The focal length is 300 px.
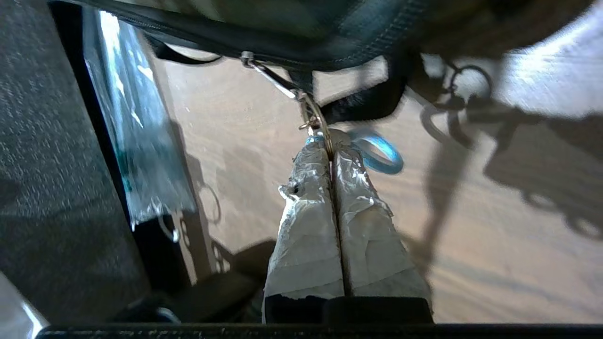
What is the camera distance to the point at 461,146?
0.779ft

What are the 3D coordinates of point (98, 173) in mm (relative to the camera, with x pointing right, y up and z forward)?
(-405, -1, 601)

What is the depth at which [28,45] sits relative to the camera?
47.0 cm

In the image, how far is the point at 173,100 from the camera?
533mm

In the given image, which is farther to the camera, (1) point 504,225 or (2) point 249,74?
(2) point 249,74

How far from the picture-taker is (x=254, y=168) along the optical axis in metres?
0.441

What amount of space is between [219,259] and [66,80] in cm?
44.2

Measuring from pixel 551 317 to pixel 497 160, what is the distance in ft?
0.446

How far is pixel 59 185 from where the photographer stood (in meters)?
0.557

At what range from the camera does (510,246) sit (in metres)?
0.240

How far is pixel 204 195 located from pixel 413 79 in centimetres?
46.7

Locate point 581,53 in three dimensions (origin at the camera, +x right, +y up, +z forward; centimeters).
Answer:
(16.0, 6.9, 17.3)

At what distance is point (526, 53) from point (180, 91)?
470 mm

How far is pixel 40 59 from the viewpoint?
1.592 ft

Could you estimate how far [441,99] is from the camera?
0.234 meters

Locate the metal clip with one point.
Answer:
[314,119]

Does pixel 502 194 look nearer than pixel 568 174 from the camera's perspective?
No

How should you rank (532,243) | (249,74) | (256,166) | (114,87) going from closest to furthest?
(532,243) → (249,74) → (256,166) → (114,87)
